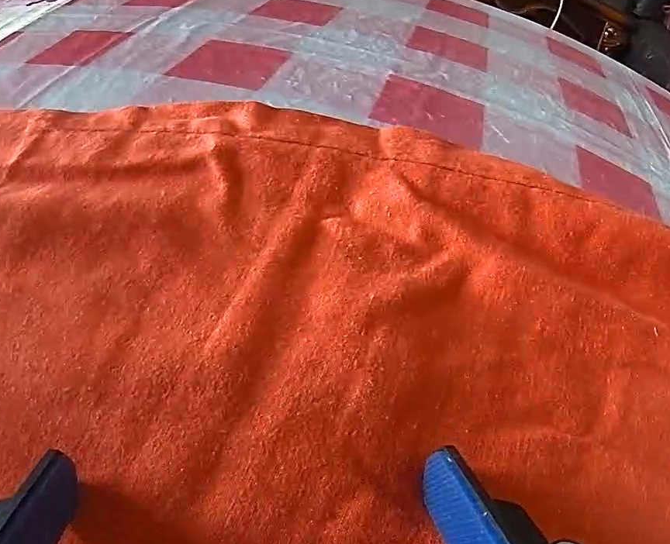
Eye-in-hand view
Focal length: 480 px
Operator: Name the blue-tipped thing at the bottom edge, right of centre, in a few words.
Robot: a gripper finger
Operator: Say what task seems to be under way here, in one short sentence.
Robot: A gripper seems to be about to handle or fold a piece of cloth on a table.
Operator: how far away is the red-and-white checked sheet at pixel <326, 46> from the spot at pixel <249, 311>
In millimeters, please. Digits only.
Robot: 214
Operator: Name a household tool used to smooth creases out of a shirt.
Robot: a clothes iron
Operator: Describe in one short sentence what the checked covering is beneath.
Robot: The checked covering is under an orange cloth.
